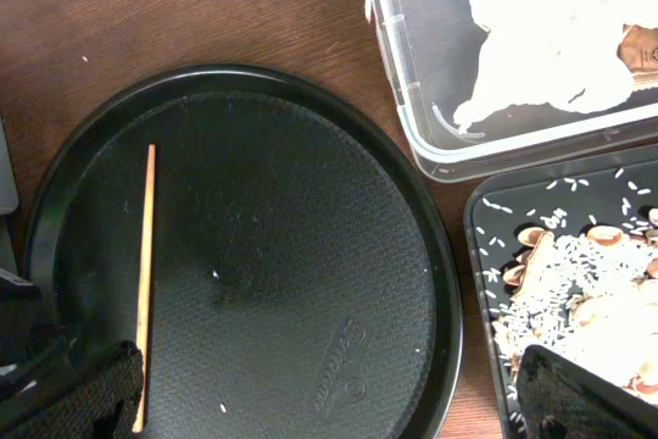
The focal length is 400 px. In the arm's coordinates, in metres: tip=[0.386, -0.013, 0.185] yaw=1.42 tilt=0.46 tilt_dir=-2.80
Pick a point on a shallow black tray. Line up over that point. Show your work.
Shallow black tray: pixel (305, 348)
Spot straight below the gripper: (390, 263)
Gap right in the image ≈ -0.062 m
Gap up in the image ≈ -0.067 m
Image right, in the arm's axes = (cos(yaw), sin(yaw)) = (cos(1.42), sin(1.42)) = (0.150, 0.989)
Image up, in the arm's axes = (-sin(yaw), cos(yaw)) = (-0.989, 0.150)
Move = gap right · image right + gap up · image up = -0.062 · (0.150, 0.989) + (-0.067) · (-0.989, 0.150) = (0.057, -0.071) m
New position = tip + move = (0.386, -0.013) + (0.057, -0.071) = (0.443, -0.084) m
Distance to move = √(0.057² + (-0.071)²) = 0.091 m
Lined up before the move (within 0.02 m)? 0.091 ≥ 0.02, so no
